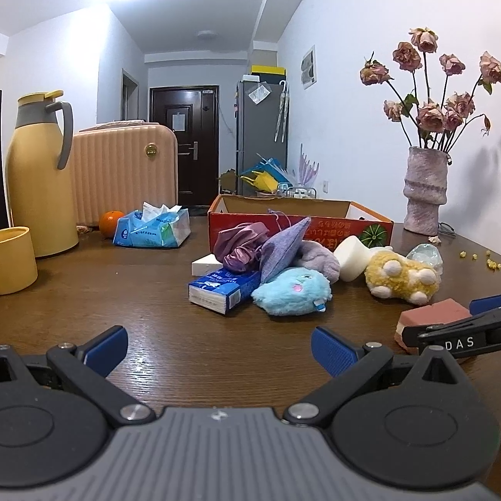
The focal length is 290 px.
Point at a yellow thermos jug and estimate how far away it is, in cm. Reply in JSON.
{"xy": [40, 174], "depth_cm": 41.6}
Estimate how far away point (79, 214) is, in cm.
61.6
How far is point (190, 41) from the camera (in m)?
3.363
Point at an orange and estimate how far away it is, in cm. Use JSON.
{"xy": [111, 222], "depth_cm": 55.6}
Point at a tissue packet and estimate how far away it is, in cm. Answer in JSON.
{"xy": [154, 229], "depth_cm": 50.6}
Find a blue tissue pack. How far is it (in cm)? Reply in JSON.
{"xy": [222, 288], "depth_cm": 30.5}
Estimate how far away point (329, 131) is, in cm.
179.4
